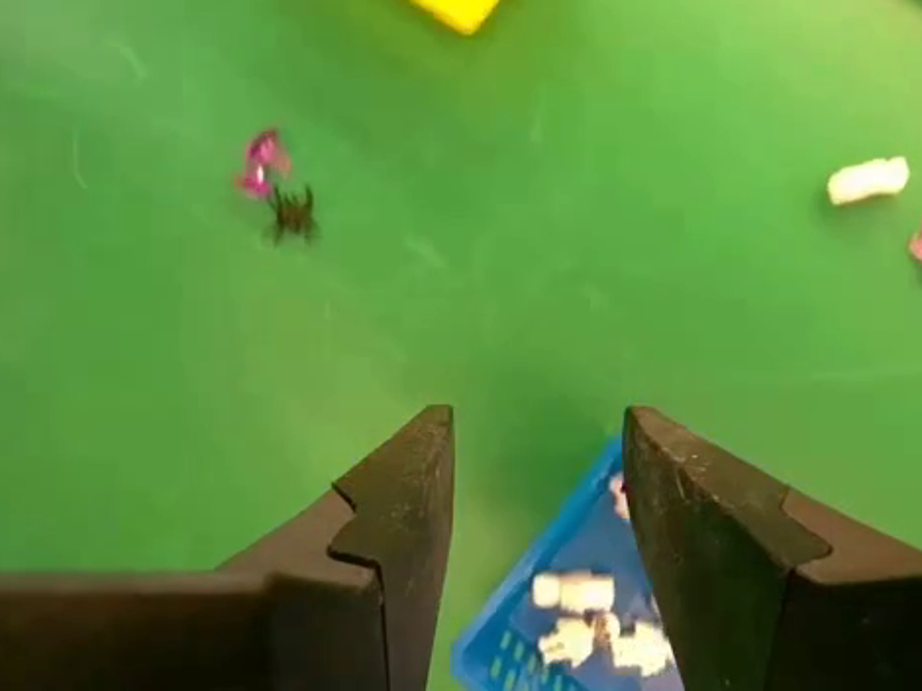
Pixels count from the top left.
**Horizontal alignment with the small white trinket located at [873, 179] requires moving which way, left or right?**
Hmm, right.

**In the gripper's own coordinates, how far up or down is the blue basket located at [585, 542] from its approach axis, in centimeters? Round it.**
Go 13 cm down.

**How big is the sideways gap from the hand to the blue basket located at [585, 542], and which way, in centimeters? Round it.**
3 cm right or so.

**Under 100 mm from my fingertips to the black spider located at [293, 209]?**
No

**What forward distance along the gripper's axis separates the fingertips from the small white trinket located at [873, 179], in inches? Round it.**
About 8 in.

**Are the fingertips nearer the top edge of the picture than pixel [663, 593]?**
Yes.

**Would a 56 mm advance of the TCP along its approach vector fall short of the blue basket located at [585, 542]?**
Yes

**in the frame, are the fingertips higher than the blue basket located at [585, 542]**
Yes.

